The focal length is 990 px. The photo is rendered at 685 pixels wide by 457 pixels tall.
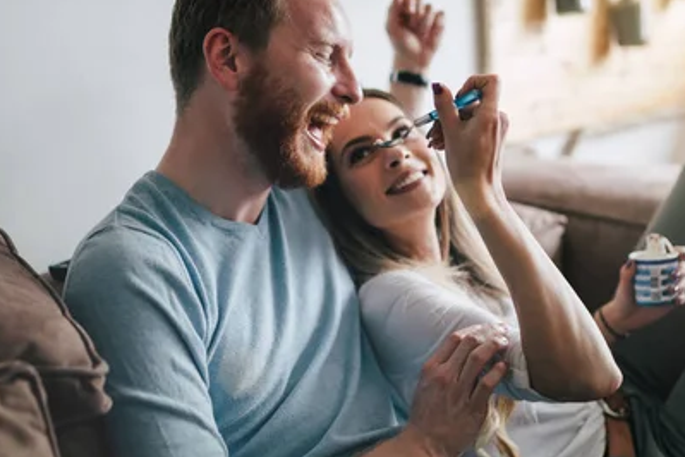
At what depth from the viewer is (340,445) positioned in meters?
1.05

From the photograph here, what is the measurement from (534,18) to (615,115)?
478 millimetres

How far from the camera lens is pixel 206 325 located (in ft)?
3.25

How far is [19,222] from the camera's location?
1310 millimetres

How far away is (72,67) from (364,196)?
0.43 m

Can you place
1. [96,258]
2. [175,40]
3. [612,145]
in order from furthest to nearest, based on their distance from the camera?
1. [612,145]
2. [175,40]
3. [96,258]

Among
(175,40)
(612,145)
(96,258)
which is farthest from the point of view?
(612,145)

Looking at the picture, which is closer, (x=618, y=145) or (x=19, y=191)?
(x=19, y=191)

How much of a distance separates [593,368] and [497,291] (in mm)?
292

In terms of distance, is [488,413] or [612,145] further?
[612,145]

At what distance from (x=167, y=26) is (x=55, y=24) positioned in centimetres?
18

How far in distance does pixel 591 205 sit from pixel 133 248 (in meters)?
1.01

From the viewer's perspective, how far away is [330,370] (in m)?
1.09

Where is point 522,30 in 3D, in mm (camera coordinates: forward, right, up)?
(2301, 420, 462)

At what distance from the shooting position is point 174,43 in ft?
3.72

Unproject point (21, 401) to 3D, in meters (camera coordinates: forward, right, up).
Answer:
(0.79, -0.25, -0.14)

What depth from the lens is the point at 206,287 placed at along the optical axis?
3.32 feet

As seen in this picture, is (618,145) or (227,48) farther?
(618,145)

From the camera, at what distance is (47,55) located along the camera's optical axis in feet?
4.33

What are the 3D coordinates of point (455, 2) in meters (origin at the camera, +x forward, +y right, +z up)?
(2.09, 0.24, 0.48)

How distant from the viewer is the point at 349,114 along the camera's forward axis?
1.28 meters

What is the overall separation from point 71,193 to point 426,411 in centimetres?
62

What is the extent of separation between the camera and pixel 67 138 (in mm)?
1343
